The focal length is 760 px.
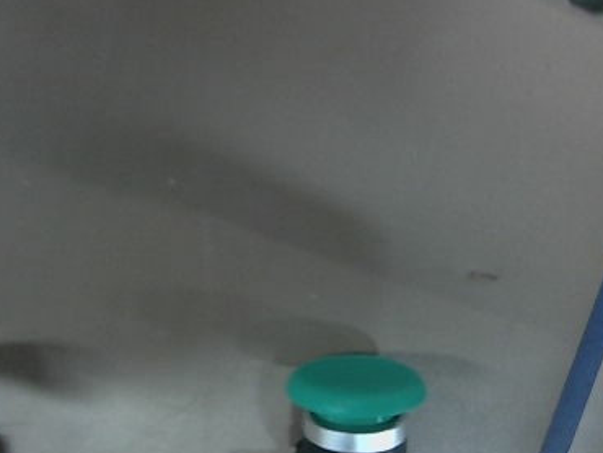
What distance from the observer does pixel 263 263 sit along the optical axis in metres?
0.21

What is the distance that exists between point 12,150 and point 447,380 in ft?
0.46

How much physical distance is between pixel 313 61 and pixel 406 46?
0.03 m

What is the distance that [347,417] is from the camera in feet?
0.68

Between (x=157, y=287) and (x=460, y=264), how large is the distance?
0.289 ft

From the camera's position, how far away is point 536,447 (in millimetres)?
234

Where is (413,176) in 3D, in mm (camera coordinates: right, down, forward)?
(32, -14, 219)

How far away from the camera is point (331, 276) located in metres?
0.22

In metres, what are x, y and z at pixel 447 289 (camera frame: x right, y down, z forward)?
(0.043, 0.019, 0.224)

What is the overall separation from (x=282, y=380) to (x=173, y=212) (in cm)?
5.7

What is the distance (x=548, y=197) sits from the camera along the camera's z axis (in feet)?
0.75

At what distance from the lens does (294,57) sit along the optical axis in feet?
0.68

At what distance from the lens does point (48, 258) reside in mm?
200

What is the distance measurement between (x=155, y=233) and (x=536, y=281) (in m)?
0.11

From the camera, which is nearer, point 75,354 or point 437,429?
point 75,354

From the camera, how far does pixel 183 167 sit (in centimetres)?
20.6

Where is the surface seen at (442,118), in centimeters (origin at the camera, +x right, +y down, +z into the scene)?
(4.0, -3.0, 21.9)

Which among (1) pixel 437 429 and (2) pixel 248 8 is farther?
(1) pixel 437 429

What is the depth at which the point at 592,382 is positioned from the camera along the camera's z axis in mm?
236

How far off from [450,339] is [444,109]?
0.07 metres

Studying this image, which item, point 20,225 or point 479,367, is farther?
point 479,367
